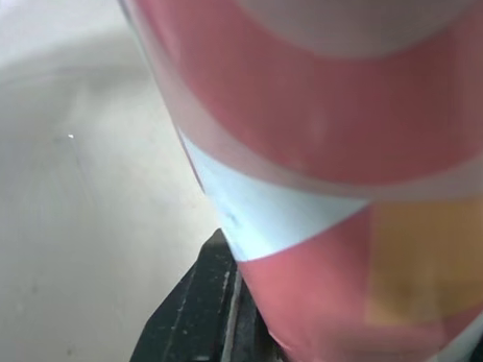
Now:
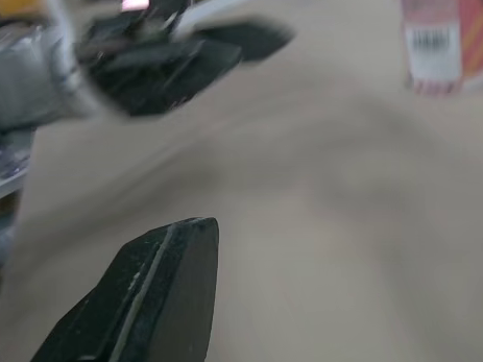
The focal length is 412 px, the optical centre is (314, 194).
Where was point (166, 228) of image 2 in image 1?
on the gripper
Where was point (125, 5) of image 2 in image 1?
out of view
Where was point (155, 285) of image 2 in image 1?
on the gripper
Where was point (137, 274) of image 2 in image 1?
on the gripper
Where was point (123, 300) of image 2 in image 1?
on the gripper
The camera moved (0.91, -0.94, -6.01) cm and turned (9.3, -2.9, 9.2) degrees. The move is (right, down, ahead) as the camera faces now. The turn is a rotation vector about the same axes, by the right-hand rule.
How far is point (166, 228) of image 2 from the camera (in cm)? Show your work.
In image 1: it moves with the camera, so can't triangulate
Depth by eye ~ 8.0 cm
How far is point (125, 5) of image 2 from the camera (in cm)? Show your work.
In image 1: out of view, so can't triangulate
Depth by eye ~ 24.1 cm
